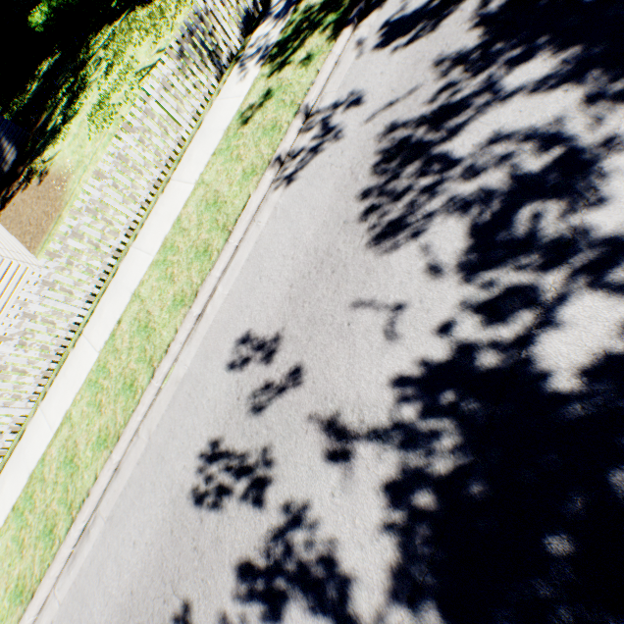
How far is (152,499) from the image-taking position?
14.8 feet

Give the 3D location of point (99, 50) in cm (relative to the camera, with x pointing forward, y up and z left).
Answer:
(1635, 1363, 1108)

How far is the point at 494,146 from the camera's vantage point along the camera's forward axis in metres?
3.69

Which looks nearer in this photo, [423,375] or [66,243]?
[423,375]

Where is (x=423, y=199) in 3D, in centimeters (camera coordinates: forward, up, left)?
(392, 140, -139)

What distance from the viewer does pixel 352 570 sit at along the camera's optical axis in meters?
2.97

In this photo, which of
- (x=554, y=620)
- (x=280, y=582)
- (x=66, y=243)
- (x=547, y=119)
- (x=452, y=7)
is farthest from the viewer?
(x=66, y=243)

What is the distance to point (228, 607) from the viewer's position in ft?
11.3

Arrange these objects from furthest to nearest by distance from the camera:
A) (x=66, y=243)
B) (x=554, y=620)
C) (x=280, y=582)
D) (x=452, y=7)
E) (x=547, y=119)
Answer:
(x=66, y=243)
(x=452, y=7)
(x=547, y=119)
(x=280, y=582)
(x=554, y=620)

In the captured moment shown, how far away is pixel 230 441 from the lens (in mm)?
4171

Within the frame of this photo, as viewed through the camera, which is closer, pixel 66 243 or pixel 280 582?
pixel 280 582

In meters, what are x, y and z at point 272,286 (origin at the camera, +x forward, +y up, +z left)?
(4.73, 0.39, 0.60)

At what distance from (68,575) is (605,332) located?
7.69 metres

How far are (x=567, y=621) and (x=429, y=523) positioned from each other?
1002 mm

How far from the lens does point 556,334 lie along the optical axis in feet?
9.20

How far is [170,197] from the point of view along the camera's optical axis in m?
7.03

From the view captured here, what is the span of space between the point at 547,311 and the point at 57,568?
7.60 metres

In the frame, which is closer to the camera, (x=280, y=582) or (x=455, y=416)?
(x=455, y=416)

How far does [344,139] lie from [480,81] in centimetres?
191

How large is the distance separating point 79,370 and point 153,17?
50.5ft

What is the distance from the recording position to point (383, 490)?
3.07 metres

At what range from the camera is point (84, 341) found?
22.3ft

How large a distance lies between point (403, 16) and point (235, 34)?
4.56 metres
